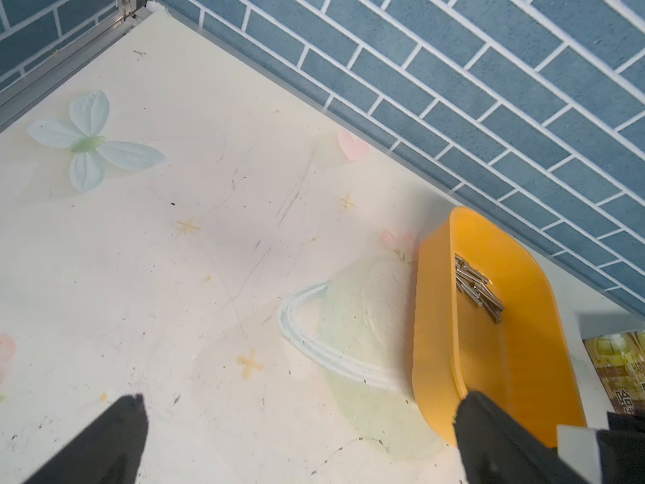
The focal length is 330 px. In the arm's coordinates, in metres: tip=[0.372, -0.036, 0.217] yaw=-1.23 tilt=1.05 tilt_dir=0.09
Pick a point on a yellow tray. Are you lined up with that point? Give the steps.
Yellow tray: pixel (510, 358)
Where the gripper would land, going straight down: (193, 411)
Offset right in the image ≈ 0.374 m
Offset up in the image ≈ 0.055 m
Image right, in the arm's axes = (cos(yaw), sin(yaw)) = (cos(-1.23), sin(-1.23)) = (0.334, -0.942)
Image up, in the arm's axes = (-sin(yaw), cos(yaw)) = (0.942, 0.334)
Move = offset right * image right + offset up * image up = 0.374 * (0.334, -0.942) + 0.055 * (0.942, 0.334) = (0.177, -0.334) m
Target = tip + move = (0.372, -0.036) + (0.177, -0.334) = (0.549, -0.370) m
Distance to move = sqrt(0.177^2 + (-0.334)^2) = 0.378 m
Lined up (within 0.02 m)? 0.378 >= 0.02, so no
